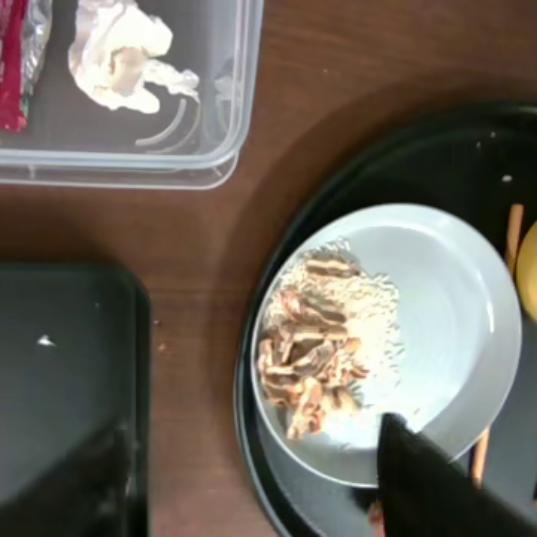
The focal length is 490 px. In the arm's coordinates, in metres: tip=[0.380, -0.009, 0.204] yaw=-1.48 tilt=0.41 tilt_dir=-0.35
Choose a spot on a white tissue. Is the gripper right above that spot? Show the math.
White tissue: pixel (123, 38)
Going straight down, the gripper lands at: (193, 293)
Offset right in the image ≈ -0.038 m
Offset up in the image ≈ 0.137 m
Image right, in the arm's axes = (cos(yaw), sin(yaw)) = (cos(-1.48), sin(-1.48)) = (0.091, -0.996)
Image up, in the arm's axes = (-sin(yaw), cos(yaw)) = (0.996, 0.091)
Move = offset right * image right + offset up * image up = -0.038 * (0.091, -0.996) + 0.137 * (0.996, 0.091) = (0.133, 0.050) m
Goal = tip + move = (0.380, -0.009) + (0.133, 0.050) = (0.513, 0.041) m
Length of the move = sqrt(0.133^2 + 0.050^2) = 0.142 m
Lined up (within 0.02 m)? 0.142 >= 0.02, so no
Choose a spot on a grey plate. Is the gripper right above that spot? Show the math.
Grey plate: pixel (413, 245)
Going straight down, the gripper lands at: (193, 293)
Offset right in the image ≈ 0.144 m
Offset up in the image ≈ 0.031 m
Image right, in the arm's axes = (cos(yaw), sin(yaw)) = (cos(-1.48), sin(-1.48)) = (0.091, -0.996)
Image up, in the arm's axes = (-sin(yaw), cos(yaw)) = (0.996, 0.091)
Move = offset right * image right + offset up * image up = 0.144 * (0.091, -0.996) + 0.031 * (0.996, 0.091) = (0.044, -0.141) m
Goal = tip + move = (0.380, -0.009) + (0.044, -0.141) = (0.424, -0.150) m
Length of the move = sqrt(0.044^2 + (-0.141)^2) = 0.148 m
Lined up (within 0.02 m)? 0.148 >= 0.02, so no
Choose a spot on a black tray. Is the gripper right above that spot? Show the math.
Black tray: pixel (484, 157)
Going straight down, the gripper lands at: (193, 293)
Offset right in the image ≈ 0.195 m
Offset up in the image ≈ 0.091 m
Image right, in the arm's axes = (cos(yaw), sin(yaw)) = (cos(-1.48), sin(-1.48)) = (0.091, -0.996)
Image up, in the arm's axes = (-sin(yaw), cos(yaw)) = (0.996, 0.091)
Move = offset right * image right + offset up * image up = 0.195 * (0.091, -0.996) + 0.091 * (0.996, 0.091) = (0.108, -0.186) m
Goal = tip + move = (0.380, -0.009) + (0.108, -0.186) = (0.488, -0.195) m
Length of the move = sqrt(0.108^2 + (-0.186)^2) = 0.215 m
Lined up (within 0.02 m)? 0.215 >= 0.02, so no
